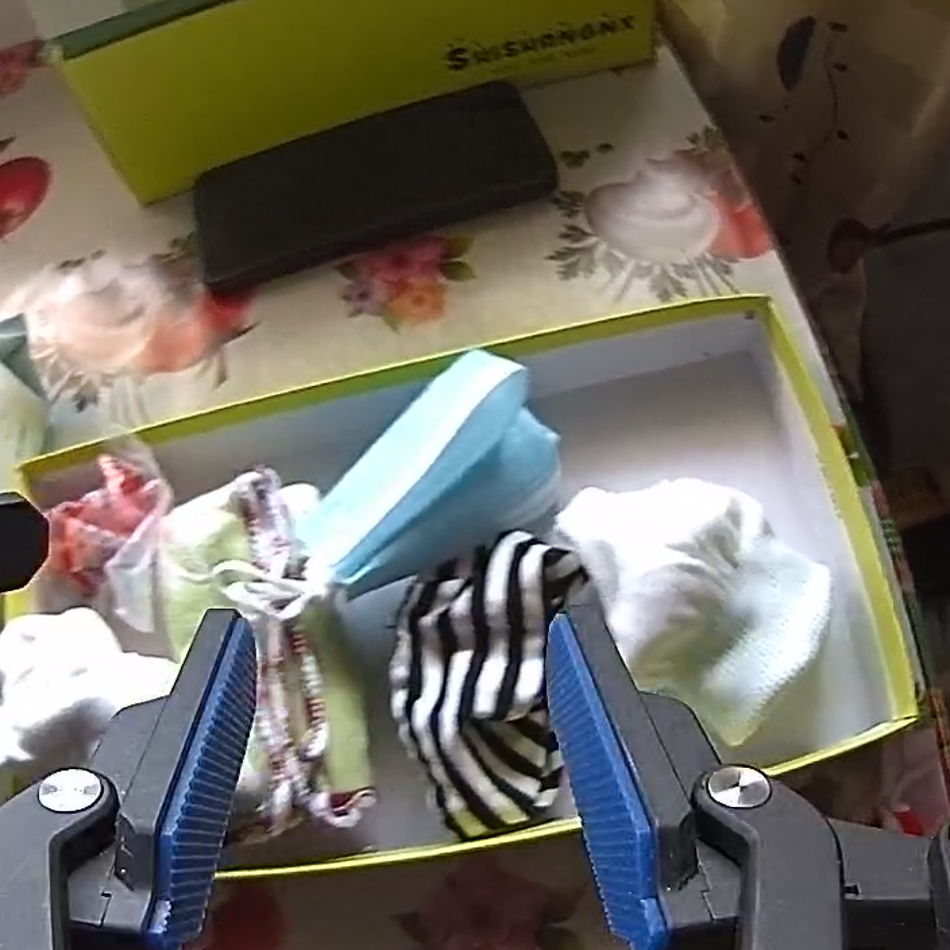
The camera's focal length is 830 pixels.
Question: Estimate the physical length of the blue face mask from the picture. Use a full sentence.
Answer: A ruler laid along the blue face mask would read about 0.08 metres.

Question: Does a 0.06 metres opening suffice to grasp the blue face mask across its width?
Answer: Yes

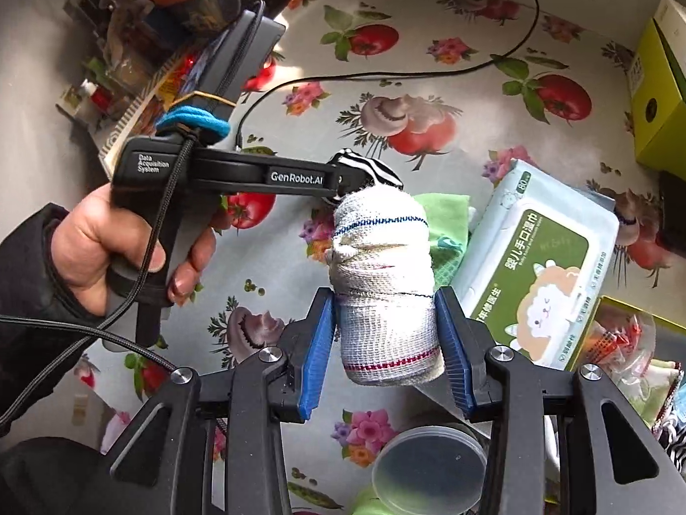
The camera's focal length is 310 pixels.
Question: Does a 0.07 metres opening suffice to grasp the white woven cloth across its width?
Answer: Yes

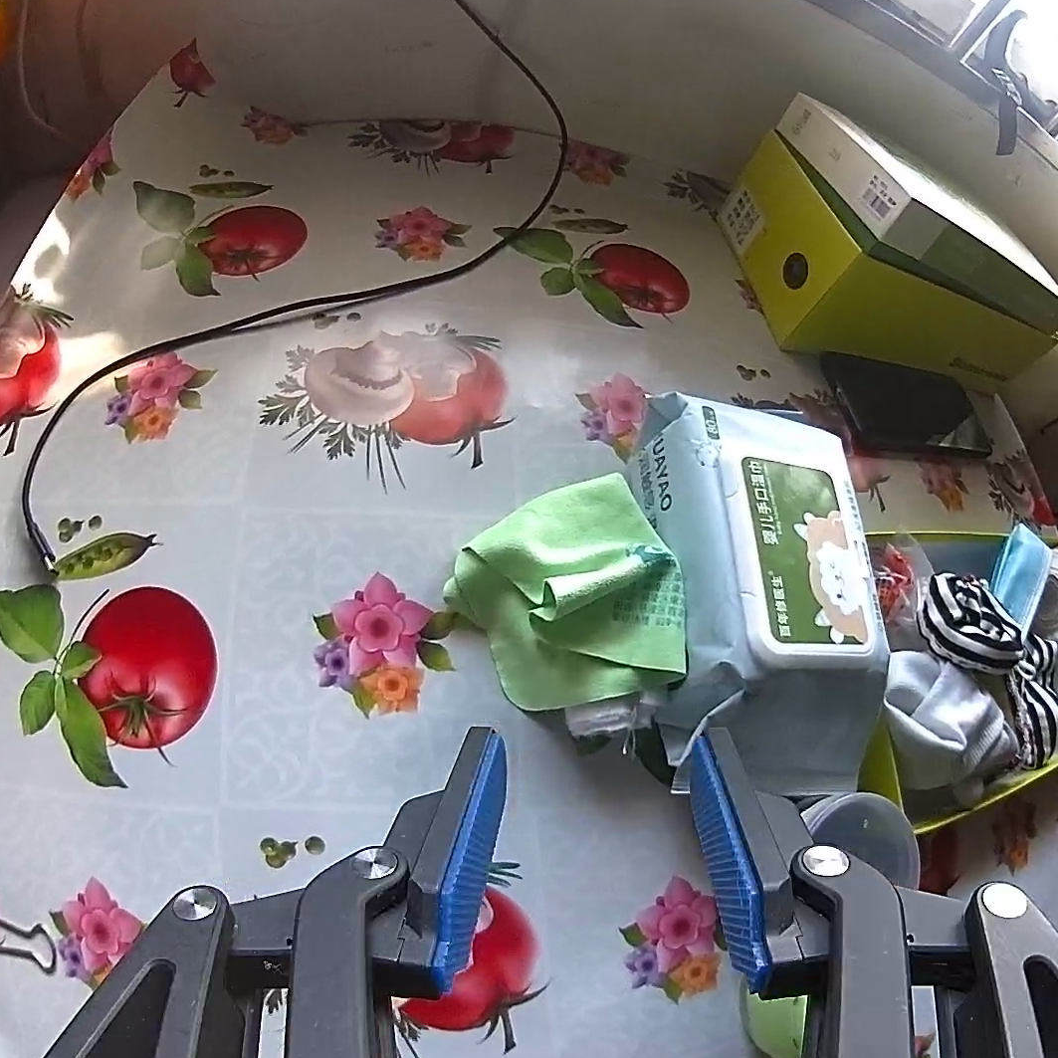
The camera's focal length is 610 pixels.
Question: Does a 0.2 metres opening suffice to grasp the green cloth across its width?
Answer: Yes

